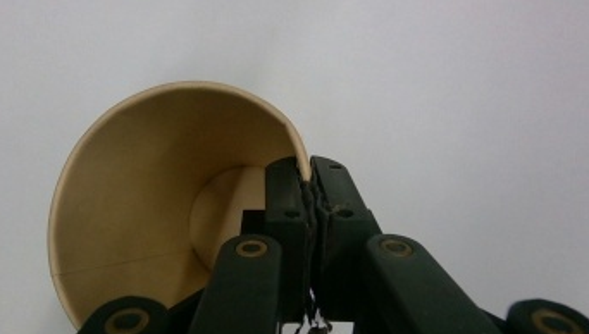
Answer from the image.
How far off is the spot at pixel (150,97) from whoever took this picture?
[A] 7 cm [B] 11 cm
B
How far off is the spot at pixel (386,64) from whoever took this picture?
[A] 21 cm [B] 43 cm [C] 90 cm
A
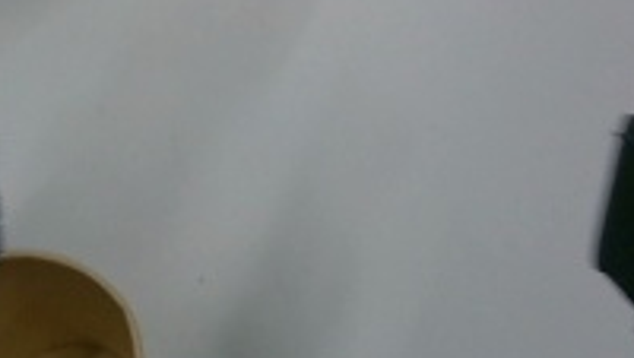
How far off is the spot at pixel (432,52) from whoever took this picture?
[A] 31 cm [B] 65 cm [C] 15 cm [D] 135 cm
A
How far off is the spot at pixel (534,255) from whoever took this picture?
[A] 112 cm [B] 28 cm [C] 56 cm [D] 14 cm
B
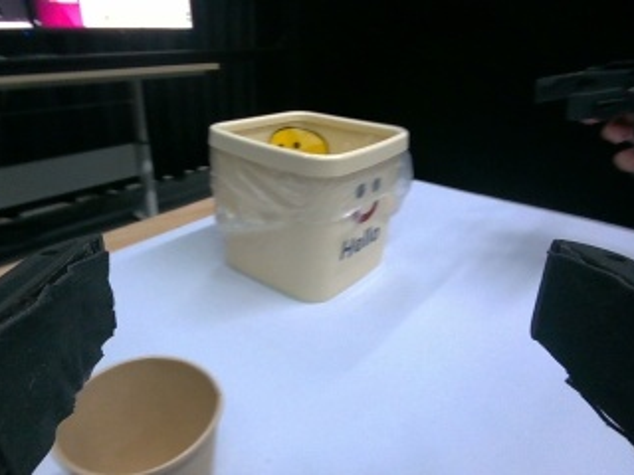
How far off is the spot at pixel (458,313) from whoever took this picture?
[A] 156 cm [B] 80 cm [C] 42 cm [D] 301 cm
C
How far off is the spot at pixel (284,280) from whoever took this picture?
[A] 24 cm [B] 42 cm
B
